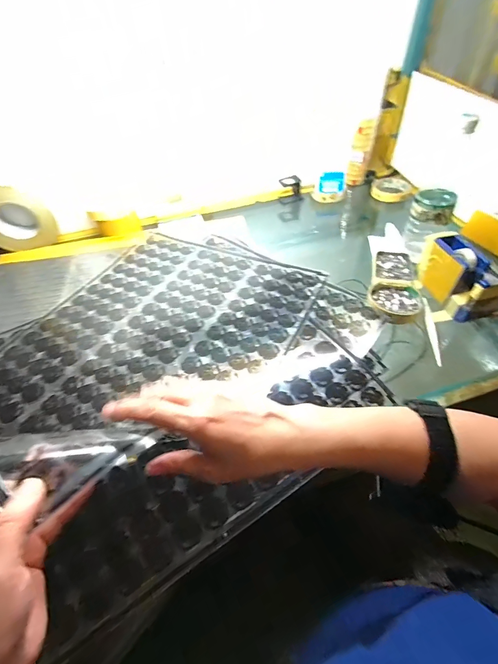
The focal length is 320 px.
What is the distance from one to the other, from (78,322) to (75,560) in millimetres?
344

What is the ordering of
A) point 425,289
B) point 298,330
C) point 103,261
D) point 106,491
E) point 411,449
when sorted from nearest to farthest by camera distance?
point 411,449
point 106,491
point 298,330
point 425,289
point 103,261

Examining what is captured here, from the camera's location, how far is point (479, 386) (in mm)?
436

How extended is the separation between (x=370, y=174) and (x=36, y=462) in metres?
0.968

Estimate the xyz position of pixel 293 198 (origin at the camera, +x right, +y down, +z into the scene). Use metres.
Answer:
(0.112, -0.333, 0.812)

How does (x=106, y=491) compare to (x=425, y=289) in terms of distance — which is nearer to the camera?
(x=106, y=491)

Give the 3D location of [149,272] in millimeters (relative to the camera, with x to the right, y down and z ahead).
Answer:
(-193, -114, 624)

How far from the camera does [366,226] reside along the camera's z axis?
3.464ft

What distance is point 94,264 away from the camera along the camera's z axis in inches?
25.77

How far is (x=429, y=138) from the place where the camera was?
0.753 meters

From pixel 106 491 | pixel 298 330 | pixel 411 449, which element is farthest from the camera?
pixel 298 330

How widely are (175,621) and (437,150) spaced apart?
0.997m

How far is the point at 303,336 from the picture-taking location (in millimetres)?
481

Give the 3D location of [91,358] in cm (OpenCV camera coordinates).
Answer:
(-23.5, 3.9, 48.1)

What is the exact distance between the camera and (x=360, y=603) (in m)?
0.388

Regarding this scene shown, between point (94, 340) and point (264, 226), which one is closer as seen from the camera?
point (94, 340)

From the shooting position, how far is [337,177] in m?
0.785

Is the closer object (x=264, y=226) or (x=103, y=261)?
(x=103, y=261)

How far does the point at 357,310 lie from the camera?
0.500 meters

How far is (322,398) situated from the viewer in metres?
0.416

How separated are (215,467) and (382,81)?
0.935m

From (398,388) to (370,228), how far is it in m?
0.582

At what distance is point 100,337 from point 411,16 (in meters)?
0.947
